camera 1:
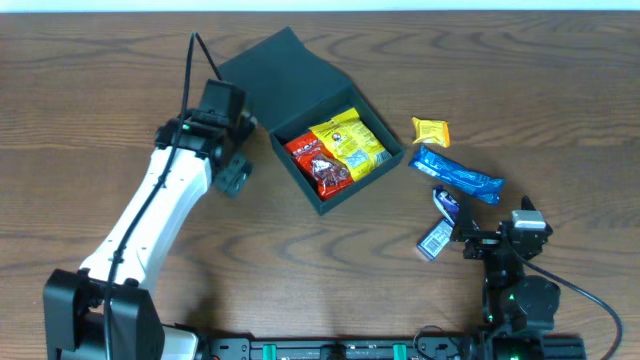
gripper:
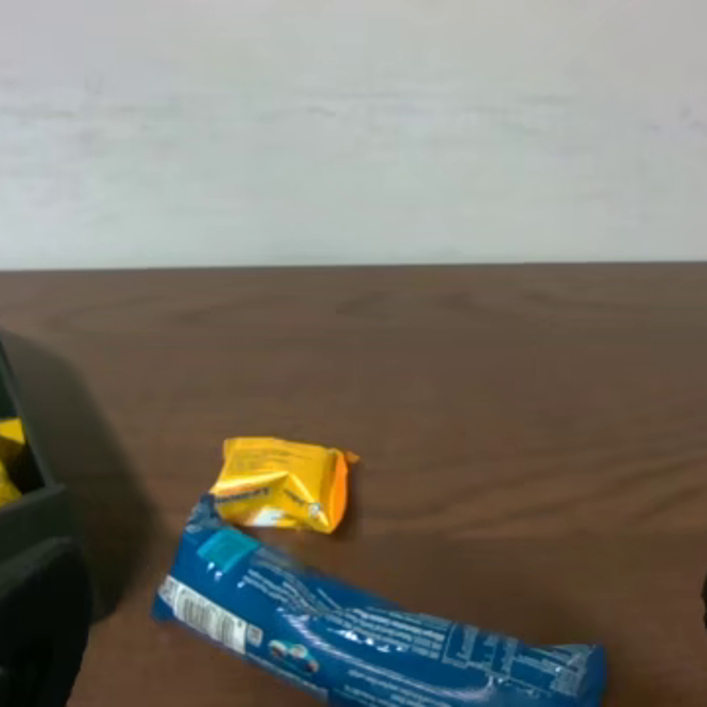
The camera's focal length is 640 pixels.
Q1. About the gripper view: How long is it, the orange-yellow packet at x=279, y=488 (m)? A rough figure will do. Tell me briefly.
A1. 0.06m.

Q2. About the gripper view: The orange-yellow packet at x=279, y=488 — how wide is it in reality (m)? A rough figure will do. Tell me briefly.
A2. Roughly 0.04m.

